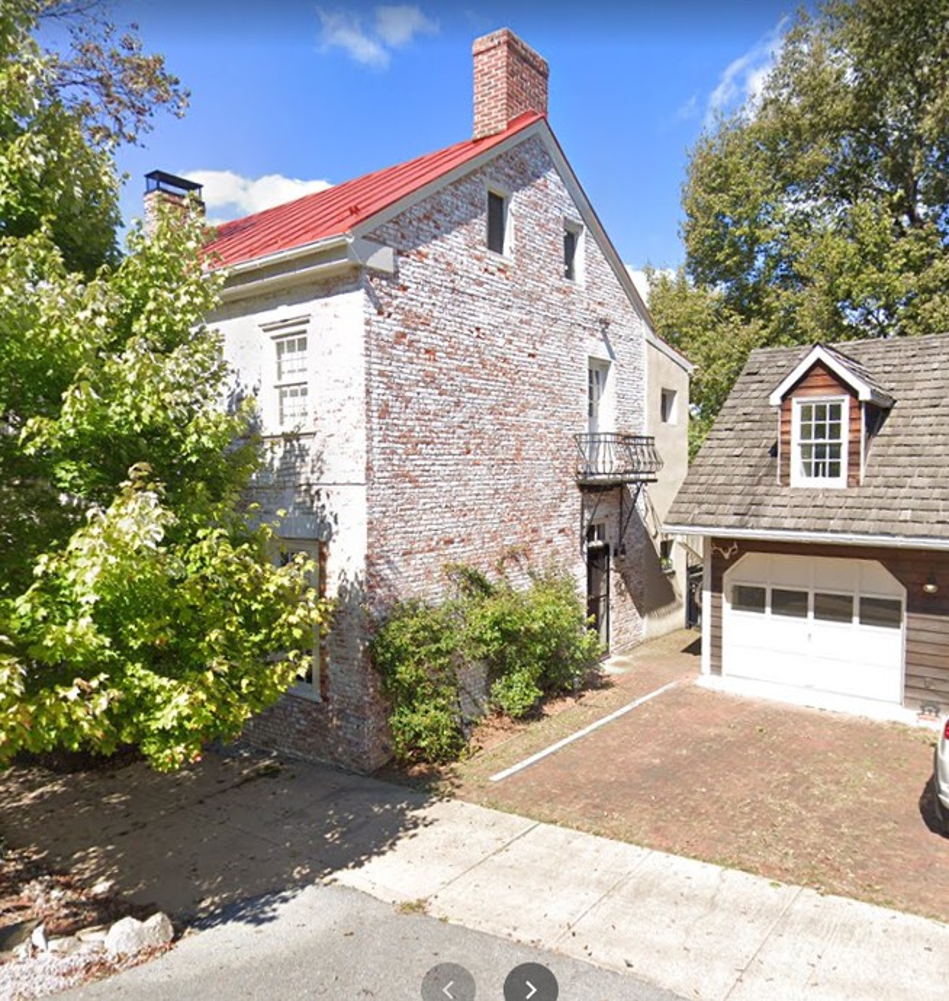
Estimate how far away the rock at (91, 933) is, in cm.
664.5
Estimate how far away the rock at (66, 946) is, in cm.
636.3
